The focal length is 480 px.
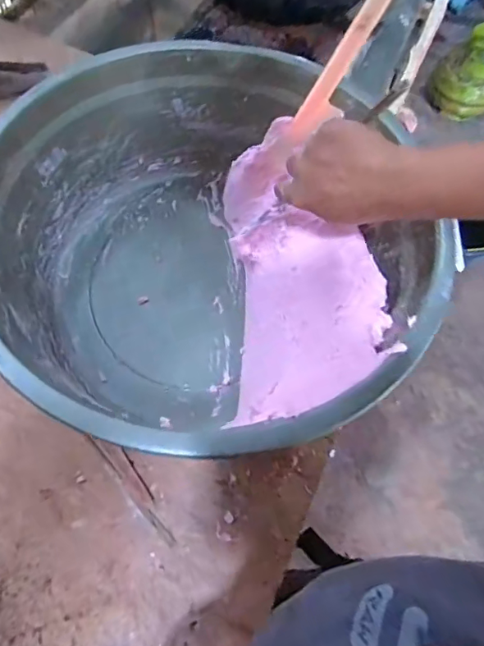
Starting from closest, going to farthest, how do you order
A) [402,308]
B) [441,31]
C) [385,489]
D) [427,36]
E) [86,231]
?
1. [402,308]
2. [86,231]
3. [427,36]
4. [385,489]
5. [441,31]

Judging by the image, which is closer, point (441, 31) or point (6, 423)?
point (6, 423)

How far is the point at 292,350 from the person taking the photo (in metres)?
0.457

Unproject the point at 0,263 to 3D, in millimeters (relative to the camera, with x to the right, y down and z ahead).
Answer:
(-222, -55, 419)

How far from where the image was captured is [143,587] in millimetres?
441

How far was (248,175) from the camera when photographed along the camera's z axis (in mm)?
511

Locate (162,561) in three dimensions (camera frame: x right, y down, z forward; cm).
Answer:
(-7.3, 20.4, 45.1)

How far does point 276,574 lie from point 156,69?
0.503 meters

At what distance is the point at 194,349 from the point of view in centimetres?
53.2

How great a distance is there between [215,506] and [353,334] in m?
0.204

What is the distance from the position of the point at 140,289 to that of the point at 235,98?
243 mm

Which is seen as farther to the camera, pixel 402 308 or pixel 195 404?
pixel 195 404

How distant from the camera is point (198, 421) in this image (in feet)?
1.648

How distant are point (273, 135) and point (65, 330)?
302 millimetres

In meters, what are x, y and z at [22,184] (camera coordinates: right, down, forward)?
(-0.220, -0.139, 0.450)

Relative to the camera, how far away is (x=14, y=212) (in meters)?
0.448

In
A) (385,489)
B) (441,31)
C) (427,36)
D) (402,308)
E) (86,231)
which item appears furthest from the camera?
(441,31)

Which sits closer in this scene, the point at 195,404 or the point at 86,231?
the point at 195,404

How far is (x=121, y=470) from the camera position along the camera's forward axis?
468mm

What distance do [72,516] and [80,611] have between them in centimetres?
7.1

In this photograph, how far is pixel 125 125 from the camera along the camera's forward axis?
52.4cm

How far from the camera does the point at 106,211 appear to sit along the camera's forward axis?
582 millimetres

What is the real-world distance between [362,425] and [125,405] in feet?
3.278
